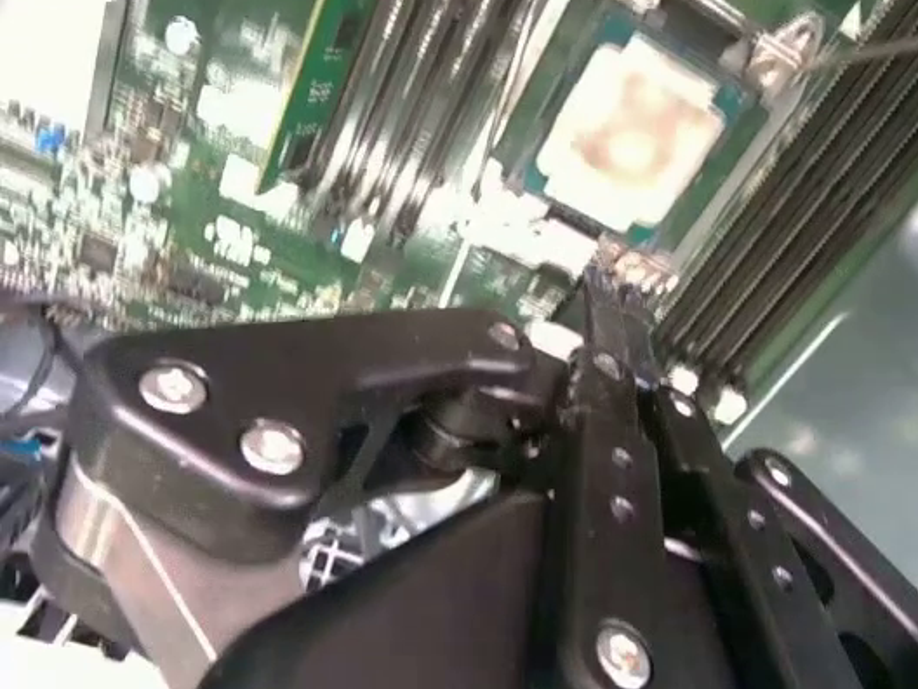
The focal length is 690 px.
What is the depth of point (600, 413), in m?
0.105
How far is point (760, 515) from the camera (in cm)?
9.7
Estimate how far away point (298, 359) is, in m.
0.083
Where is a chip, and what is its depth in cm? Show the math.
Position in the image: (626, 129)
Edges: (585, 211), (676, 63)
Size in pixels = √((676 - 585)² + (211 - 63)²) = 174 px
True size ≈ 4.8 cm
Distance from the camera = focal length · true size / size in pixels = 690 · 4.8 / 174 = 19.0 cm
